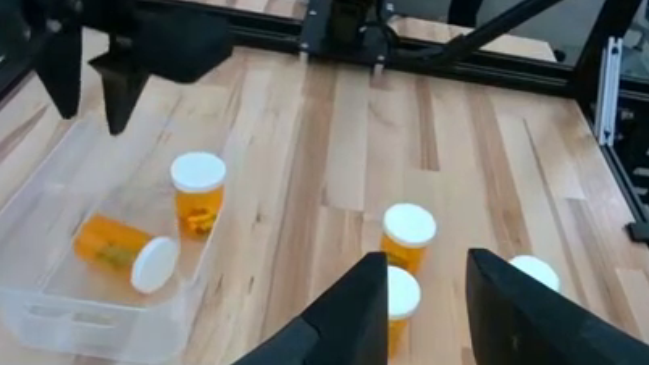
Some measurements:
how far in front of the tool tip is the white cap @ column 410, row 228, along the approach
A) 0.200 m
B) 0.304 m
B) 0.304 m
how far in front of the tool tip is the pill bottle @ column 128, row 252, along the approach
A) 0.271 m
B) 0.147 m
A) 0.271 m
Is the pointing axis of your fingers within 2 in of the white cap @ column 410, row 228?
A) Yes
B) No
B) No
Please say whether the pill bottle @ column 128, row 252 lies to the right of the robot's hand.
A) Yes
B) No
B) No
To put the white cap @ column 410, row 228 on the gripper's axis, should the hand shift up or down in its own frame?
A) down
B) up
A) down
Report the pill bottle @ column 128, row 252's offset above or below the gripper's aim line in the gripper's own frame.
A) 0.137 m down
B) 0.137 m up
A) 0.137 m down
